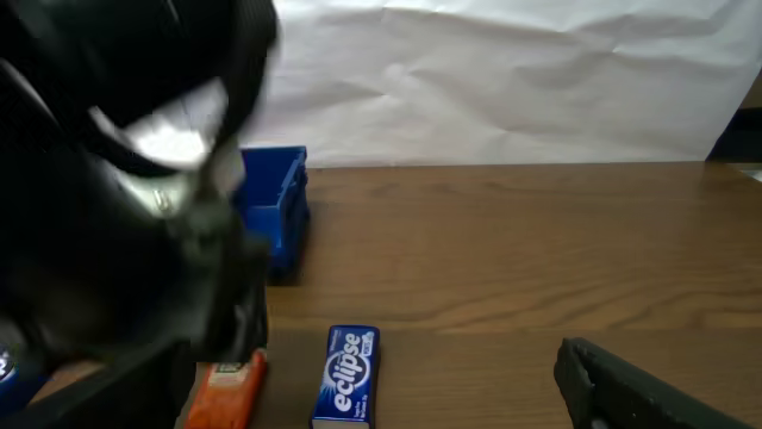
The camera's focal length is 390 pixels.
<question>The orange box at (228,387) is the destination. Which way should the blue pack be pushed: left or right?</question>
<answer>left</answer>
<question>To decrease the distance from the blue pack, which vertical direction in the image should the gripper take?</question>
<answer>down</answer>
<question>Which vertical direction in the image takes the gripper toward the orange box at (228,387), down or up?</question>
<answer>down</answer>
